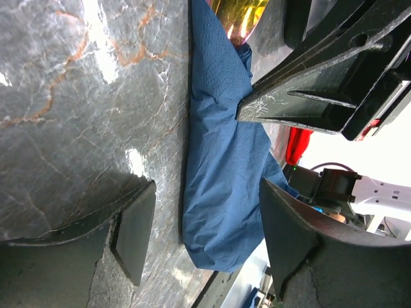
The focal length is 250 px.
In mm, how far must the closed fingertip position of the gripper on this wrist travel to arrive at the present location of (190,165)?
31

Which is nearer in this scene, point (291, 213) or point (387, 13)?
point (291, 213)

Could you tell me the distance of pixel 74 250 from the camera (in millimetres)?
61

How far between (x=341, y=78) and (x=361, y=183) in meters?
0.38

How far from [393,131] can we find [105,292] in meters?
0.82

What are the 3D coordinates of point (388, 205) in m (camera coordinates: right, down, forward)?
(0.307, 0.087, 0.425)

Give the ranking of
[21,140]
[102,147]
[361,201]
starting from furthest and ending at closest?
[361,201]
[102,147]
[21,140]

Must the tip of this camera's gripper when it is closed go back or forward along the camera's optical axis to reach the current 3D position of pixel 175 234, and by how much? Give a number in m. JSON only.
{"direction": "forward", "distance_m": 0.053}

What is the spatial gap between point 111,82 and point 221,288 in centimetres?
38.0

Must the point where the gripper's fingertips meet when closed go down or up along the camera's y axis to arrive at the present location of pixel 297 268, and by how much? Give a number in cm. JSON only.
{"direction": "down", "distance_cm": 2.0}

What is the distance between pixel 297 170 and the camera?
21.32 inches

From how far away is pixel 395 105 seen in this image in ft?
0.53

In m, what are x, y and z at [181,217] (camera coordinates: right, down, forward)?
(-0.022, 0.050, 0.202)

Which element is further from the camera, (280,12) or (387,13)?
(280,12)

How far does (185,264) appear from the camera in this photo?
24.2 centimetres

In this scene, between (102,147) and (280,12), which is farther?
(280,12)

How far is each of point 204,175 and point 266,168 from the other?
0.06 meters

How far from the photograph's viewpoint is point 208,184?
18.6 centimetres

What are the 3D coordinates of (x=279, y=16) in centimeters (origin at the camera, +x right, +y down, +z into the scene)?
(6.7, -13.4, 24.1)

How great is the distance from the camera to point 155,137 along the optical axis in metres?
0.14

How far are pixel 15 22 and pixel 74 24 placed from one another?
1.8 cm

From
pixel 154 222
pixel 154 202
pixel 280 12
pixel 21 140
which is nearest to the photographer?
pixel 21 140

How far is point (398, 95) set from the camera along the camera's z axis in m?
0.15

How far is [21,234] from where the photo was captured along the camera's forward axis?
9.3 centimetres

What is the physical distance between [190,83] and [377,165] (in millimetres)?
804

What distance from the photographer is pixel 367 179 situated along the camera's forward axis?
0.47 meters

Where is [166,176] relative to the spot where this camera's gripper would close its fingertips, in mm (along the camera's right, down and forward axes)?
(-26, -4, 15)
